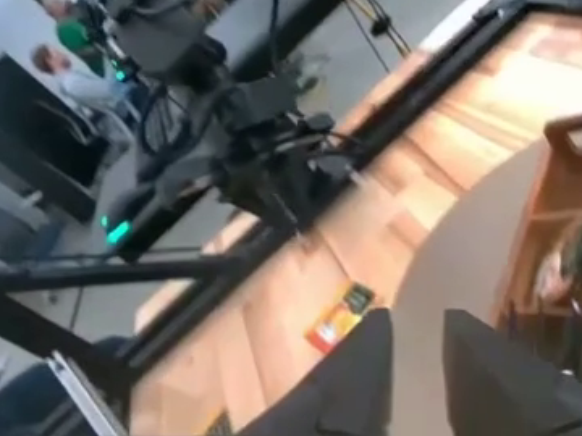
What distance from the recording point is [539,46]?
0.579 m

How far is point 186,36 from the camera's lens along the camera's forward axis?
17.62 inches

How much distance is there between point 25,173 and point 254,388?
4948mm

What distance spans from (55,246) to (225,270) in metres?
4.647

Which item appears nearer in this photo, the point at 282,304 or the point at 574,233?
the point at 574,233

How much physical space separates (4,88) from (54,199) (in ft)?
3.390

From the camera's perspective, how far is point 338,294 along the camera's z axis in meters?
0.539

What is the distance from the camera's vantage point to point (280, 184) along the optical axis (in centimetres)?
52.3

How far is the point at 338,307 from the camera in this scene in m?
0.522

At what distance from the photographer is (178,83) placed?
0.475 m

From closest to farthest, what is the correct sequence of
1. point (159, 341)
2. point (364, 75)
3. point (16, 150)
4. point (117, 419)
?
point (117, 419), point (159, 341), point (364, 75), point (16, 150)

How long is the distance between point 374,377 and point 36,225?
5.325 m

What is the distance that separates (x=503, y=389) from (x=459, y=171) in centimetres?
49.0

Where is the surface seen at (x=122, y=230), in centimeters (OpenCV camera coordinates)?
(-29.6, 2.3, 99.5)

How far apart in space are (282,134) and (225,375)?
27.3cm

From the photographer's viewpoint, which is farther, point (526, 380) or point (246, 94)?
point (246, 94)

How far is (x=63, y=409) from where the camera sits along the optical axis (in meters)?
0.790

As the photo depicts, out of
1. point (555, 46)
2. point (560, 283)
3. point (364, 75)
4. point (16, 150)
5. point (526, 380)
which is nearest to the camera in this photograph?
point (526, 380)

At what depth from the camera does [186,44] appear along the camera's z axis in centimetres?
44.7

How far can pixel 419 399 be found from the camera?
0.380 meters

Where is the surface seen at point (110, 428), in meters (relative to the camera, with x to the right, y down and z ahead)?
(-0.211, 0.252, 0.650)

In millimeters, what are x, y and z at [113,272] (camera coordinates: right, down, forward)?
(-206, 66, 660)

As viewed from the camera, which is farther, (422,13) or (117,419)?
(422,13)
